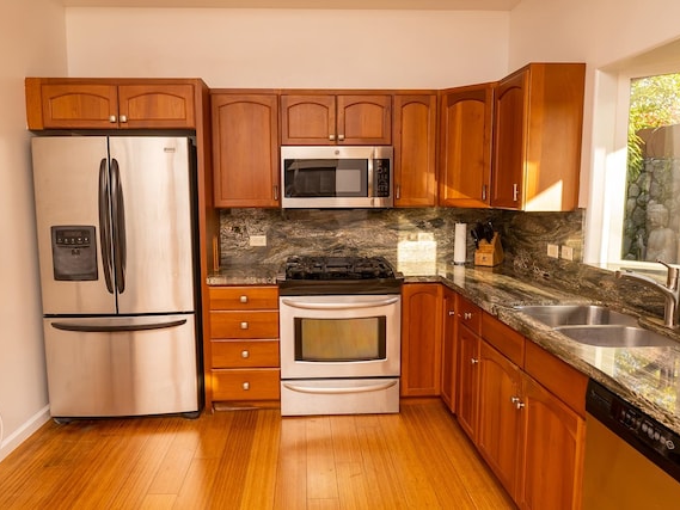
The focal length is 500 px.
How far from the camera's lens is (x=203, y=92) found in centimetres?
311

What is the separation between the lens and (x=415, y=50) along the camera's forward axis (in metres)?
3.68

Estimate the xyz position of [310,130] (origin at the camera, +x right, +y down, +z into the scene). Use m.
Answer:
(-0.20, -0.84, 3.35)

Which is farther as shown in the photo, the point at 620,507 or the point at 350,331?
the point at 350,331

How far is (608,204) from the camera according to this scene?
105 inches

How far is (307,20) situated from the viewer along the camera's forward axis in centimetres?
359

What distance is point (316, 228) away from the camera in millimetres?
3751

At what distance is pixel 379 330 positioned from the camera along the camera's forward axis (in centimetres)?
321

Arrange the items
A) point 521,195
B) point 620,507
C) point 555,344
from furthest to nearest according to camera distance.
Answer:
point 521,195 → point 555,344 → point 620,507

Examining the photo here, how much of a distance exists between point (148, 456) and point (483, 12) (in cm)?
371

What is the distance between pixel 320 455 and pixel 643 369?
1746mm

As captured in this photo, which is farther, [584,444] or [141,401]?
[141,401]

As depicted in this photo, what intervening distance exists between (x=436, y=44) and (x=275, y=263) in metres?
2.02

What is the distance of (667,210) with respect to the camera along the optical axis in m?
2.51

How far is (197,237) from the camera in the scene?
319 cm

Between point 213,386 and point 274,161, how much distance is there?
1.54 meters

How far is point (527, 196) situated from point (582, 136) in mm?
427

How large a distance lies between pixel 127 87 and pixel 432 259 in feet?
7.96

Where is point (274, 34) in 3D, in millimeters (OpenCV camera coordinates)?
(-476, -1598, 3579)

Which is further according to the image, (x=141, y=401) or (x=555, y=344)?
(x=141, y=401)

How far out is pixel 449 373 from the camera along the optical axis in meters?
3.15

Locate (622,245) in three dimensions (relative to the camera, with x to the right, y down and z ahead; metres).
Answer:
(1.52, -0.05, 2.70)

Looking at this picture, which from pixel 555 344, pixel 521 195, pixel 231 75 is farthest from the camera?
pixel 231 75
